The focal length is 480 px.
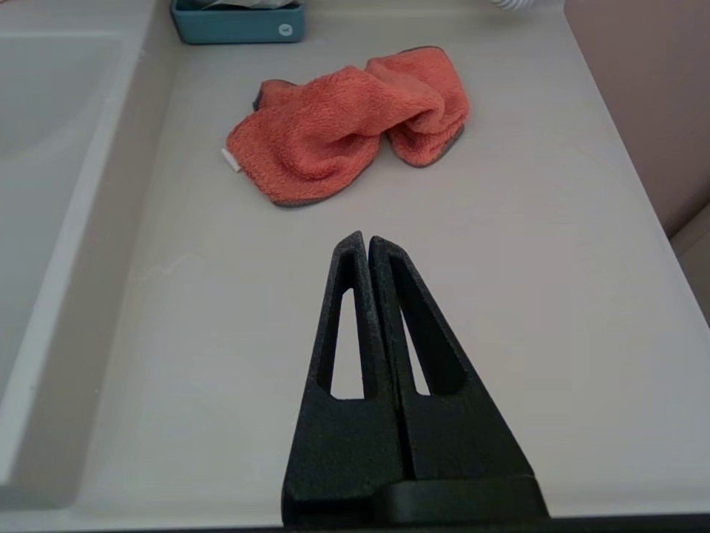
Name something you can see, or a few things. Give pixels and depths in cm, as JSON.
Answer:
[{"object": "towel", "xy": [343, 121], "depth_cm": 31.8}, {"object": "counter", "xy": [489, 280], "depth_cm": 32.3}]

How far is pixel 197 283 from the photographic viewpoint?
314 millimetres

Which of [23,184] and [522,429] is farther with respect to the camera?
[23,184]

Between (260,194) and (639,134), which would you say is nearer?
(260,194)

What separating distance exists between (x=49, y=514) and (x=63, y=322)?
0.338 feet

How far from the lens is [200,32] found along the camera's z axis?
39.3 cm

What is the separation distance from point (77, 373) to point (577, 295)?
12.28 inches

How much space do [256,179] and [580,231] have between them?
0.774 feet

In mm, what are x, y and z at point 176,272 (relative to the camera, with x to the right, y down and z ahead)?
(-121, 4, 317)

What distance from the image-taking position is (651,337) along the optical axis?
0.31m

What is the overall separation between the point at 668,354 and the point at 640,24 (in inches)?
12.51

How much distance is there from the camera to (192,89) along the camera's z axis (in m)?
0.39

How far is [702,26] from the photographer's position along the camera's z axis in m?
0.45

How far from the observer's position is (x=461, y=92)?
1.204 feet

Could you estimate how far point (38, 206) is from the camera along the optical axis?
0.39m

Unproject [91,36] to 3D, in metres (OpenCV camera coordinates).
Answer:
(-0.194, -0.169, 0.341)

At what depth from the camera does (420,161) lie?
1.188ft
